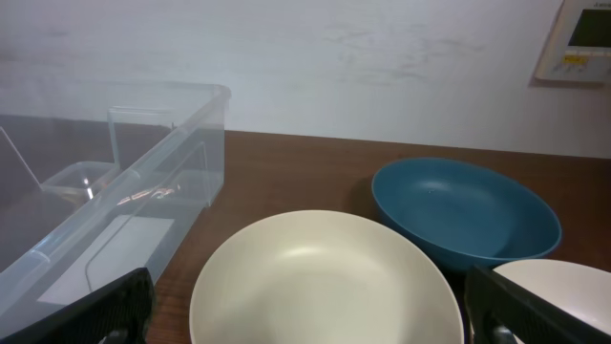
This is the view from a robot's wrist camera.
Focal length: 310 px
What distance is there between pixel (x=532, y=214) and pixel (x=295, y=233)?
A) 0.149 m B) 0.080 m C) 0.279 m D) 0.043 m
C
What is the true 3D distance from pixel (x=15, y=43) to pixel (x=39, y=306)?
A) 0.371 m B) 0.102 m C) 0.195 m D) 0.706 m
D
Distance of pixel (x=15, y=43) from the lens?
A) 1.760 m B) 0.865 m C) 1.234 m D) 0.607 m
D
Does pixel (x=121, y=290) appear deeper in the image than pixel (x=532, y=214)?
A) No B) Yes
A
Which is farther from the spot the photo was taken from, pixel (x=39, y=306) or pixel (x=422, y=240)?
A) pixel (x=39, y=306) B) pixel (x=422, y=240)
B
What distance is pixel (x=295, y=233) from the camera at?
A) 0.590 m B) 0.174 m C) 0.321 m
C
i need the depth for pixel (x=427, y=32)
A) 0.523 m B) 0.239 m
A
